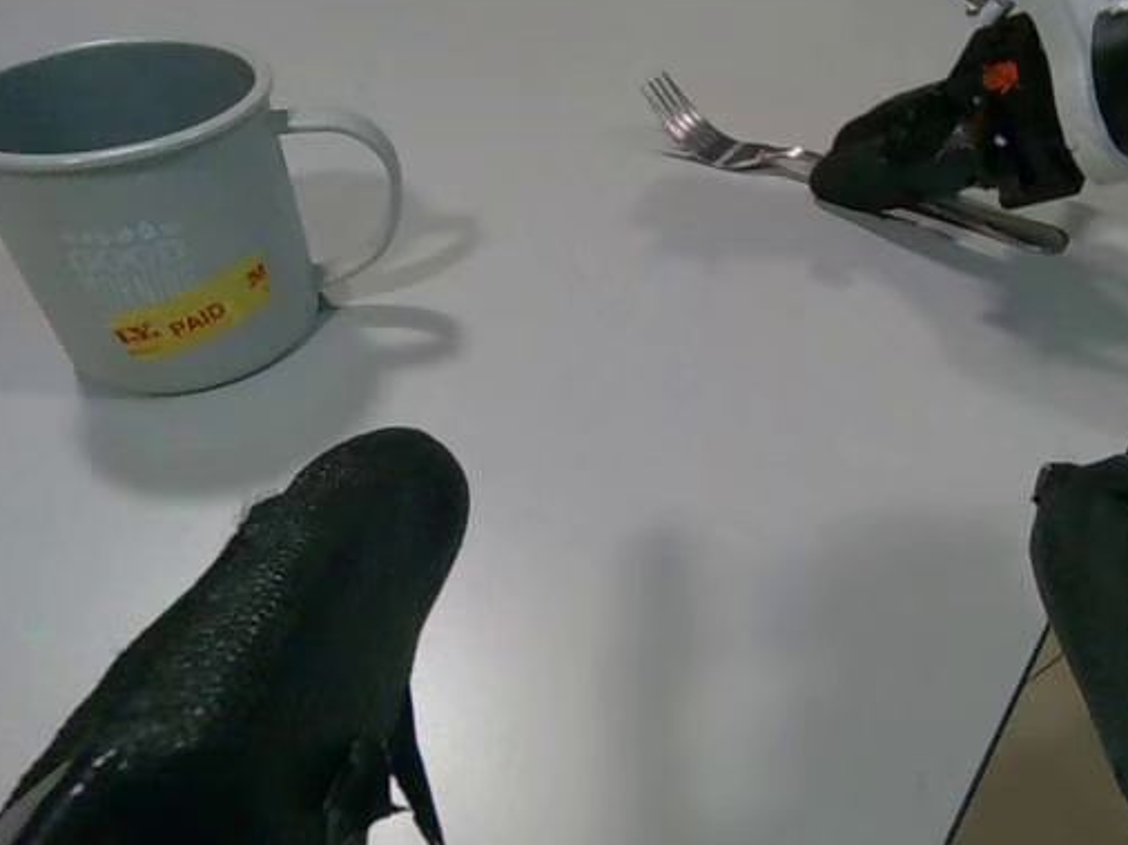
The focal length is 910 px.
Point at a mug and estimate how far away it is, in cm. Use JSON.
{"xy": [123, 163], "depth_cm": 21.5}
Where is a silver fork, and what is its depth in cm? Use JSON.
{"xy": [689, 130], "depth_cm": 39.4}
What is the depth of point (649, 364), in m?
0.291
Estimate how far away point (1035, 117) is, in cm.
28.9
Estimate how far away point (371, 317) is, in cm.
30.5
